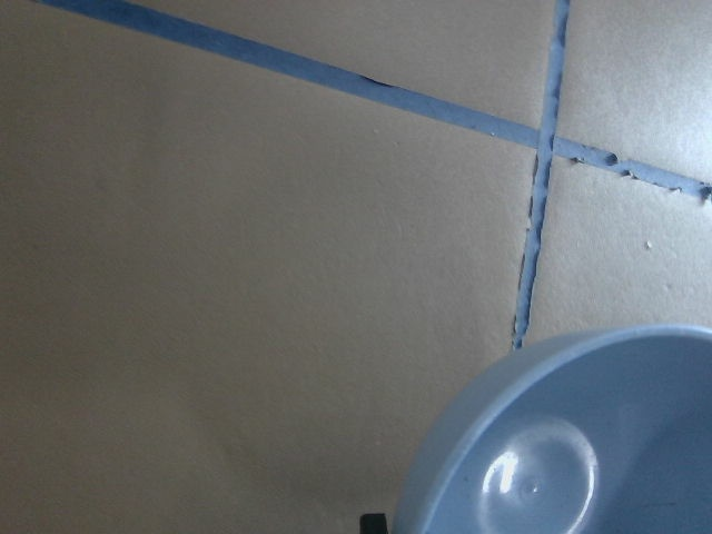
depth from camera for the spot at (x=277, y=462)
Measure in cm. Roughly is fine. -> 21
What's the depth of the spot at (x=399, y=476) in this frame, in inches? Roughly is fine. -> 9
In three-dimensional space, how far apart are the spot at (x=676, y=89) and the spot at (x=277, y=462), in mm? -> 301
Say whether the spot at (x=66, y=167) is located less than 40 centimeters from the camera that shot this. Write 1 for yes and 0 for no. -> 1
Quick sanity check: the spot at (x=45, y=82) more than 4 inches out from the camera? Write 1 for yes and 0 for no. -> 1
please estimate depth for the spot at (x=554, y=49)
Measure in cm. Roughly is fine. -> 27
